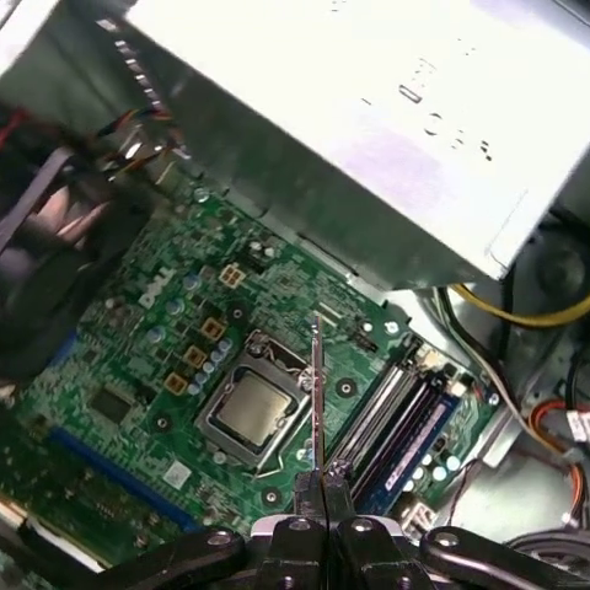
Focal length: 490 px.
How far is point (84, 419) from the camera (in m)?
0.274
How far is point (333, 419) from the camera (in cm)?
27.9
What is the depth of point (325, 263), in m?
0.283
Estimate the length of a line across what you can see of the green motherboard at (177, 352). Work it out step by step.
Physical size ≈ 17.9 cm
Edge pixels: (50, 528), (268, 229)
Size in pixels = √((268 − 50)² + (528 − 229)²) = 370 px
